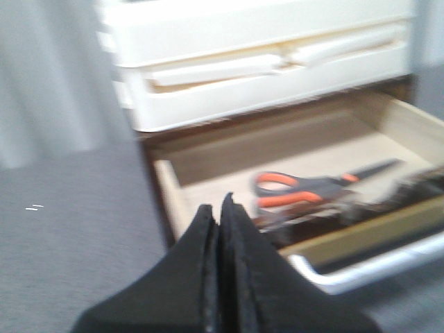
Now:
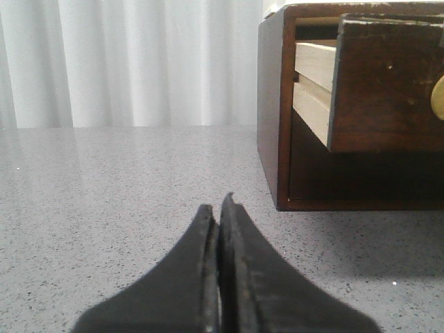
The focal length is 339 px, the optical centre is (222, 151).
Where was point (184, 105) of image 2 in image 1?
[58, 136]
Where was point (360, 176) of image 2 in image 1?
hidden
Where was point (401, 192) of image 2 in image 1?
hidden
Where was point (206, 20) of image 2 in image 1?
[58, 47]
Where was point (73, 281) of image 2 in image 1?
out of view
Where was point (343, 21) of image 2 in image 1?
hidden
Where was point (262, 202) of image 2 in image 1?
hidden
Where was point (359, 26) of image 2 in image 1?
hidden
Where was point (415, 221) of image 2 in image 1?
hidden
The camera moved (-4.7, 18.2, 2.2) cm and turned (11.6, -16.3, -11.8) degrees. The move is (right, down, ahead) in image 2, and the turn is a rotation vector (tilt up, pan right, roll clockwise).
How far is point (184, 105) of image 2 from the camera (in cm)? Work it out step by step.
Same point in image 1: (58, 136)
Lens distortion: small
Corrected for the turn = (58, 136) rotated by (-11.6, 16.3, 11.8) degrees = (164, 182)
Shift in y = 182 − 105 = 77 px
Pixels from centre = 182 − 151 = 31 px
Depth = (focal length × move down − pixels from centre × move ahead) / shift = (339 × 18.2 − 31 × 2.2) / 77 = (6169.8 − 68.2) / 77 = 6101.6 / 77 = 79.2 cm
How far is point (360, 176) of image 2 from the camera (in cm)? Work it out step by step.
Same point in image 1: hidden, so can't triangulate
Depth by eye ≈ 35.7 cm
